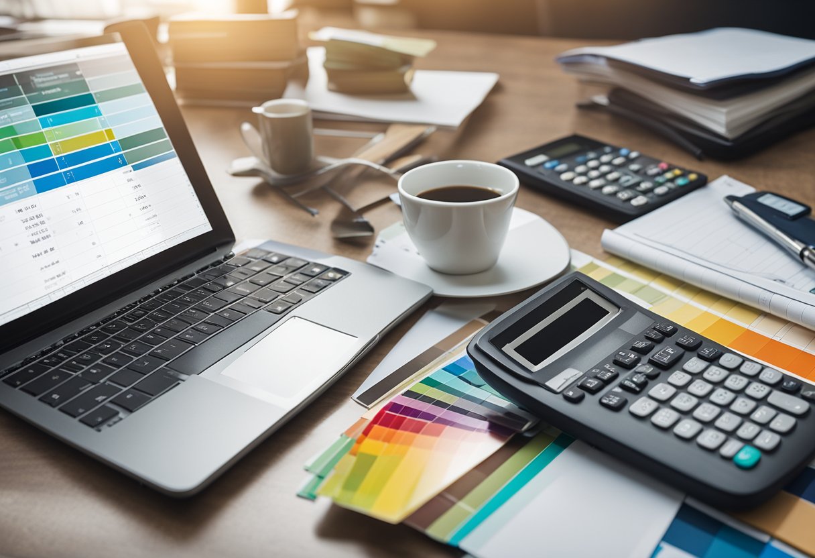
I'd like the real length of the black calculator near (602, 176), please. Tell me briefly.
=> Around 17.3 centimetres long.
Quick one: depth of the white saucer near (506, 275)? Answer in a sentence.
=> I'd estimate 69.4 centimetres.
If I'm looking through this camera, how far away is the color sample card near (416, 443)? Answer in a sentence.
=> It's roughly 55.2 centimetres from the lens.
how long is the white saucer near (506, 275)
Tell me briefly.
=> around 14.3 centimetres
is the color sample card near (416, 443) thinner than 12 centimetres across
Return a boolean.
=> True
What's the white coffee cup near (458, 219)'s width? Tell me briefly.
=> Maybe 8.0 centimetres.
Which is closest to the camera between the black calculator near (602, 176) and the stacked books near (236, 56)? Tell me briefly.
=> The black calculator, by the look of it.
What is the direct line distance between the white coffee cup near (458, 219) and the stacked books near (236, 56)? Tell me briefly.
=> roughly 49.1 centimetres
